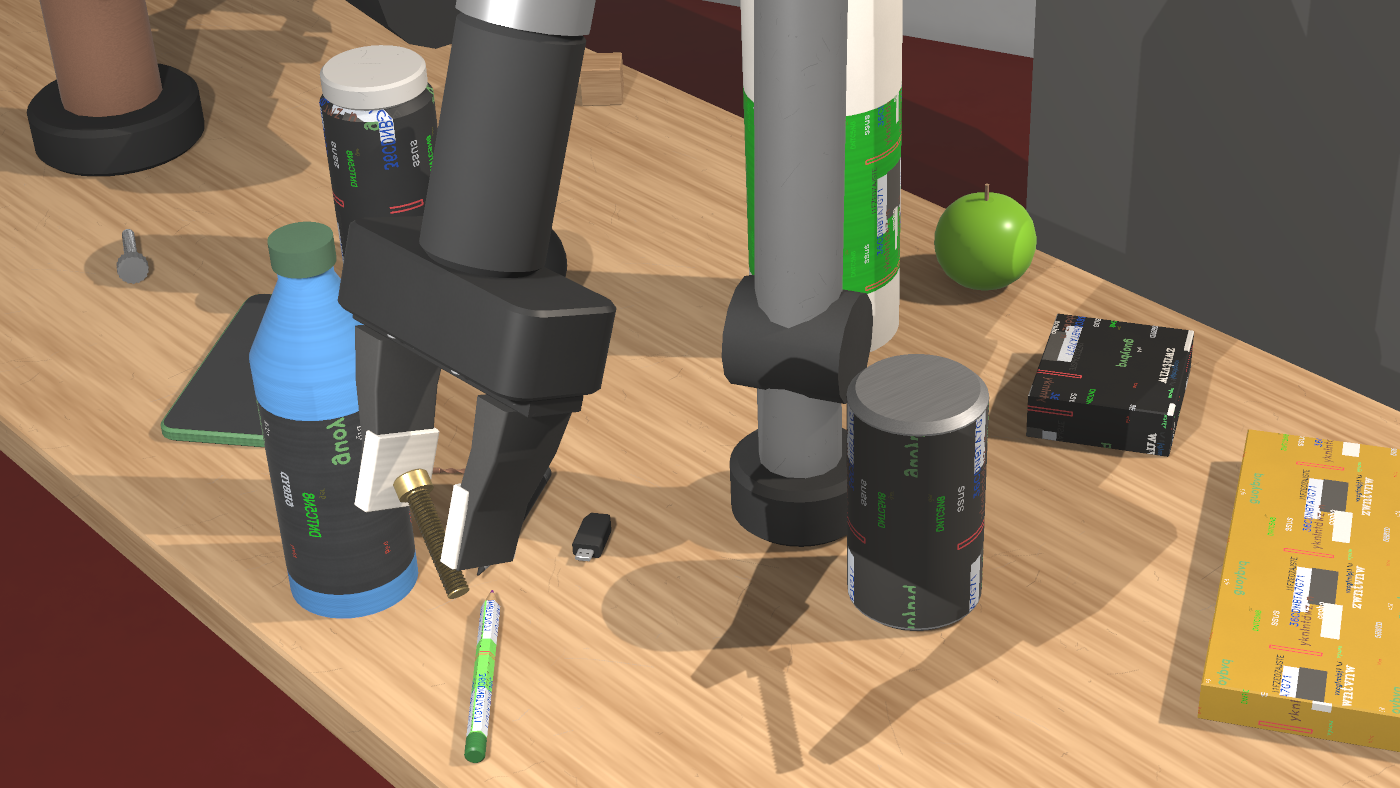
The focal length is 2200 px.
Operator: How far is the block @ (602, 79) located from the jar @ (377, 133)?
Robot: 0.30 metres
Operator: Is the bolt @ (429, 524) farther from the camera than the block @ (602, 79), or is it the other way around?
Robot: the block
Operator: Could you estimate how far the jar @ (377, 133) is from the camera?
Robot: 1.29 metres
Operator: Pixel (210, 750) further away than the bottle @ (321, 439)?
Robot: yes
